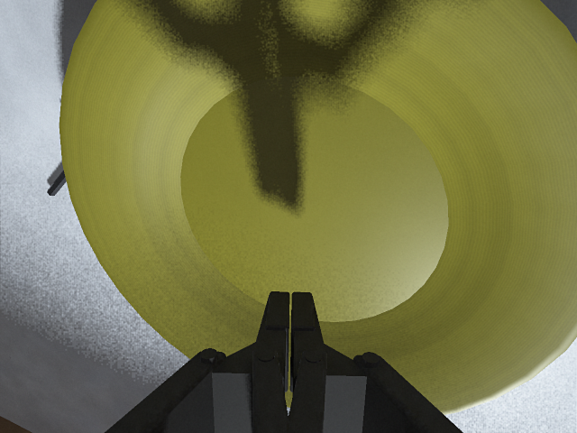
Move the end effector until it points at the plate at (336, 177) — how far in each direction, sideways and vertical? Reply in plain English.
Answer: Move the gripper 0.017 m to the right and 0.052 m up.
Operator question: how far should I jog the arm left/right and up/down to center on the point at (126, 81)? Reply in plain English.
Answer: Slide 0.059 m to the left and 0.086 m up.
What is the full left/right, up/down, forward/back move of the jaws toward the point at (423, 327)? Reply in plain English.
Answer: 0.056 m to the right, 0.012 m down and 0.015 m forward.
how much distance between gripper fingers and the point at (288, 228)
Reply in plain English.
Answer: It's 0.039 m.
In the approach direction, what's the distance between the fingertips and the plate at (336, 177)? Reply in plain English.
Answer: 0.015 m more.
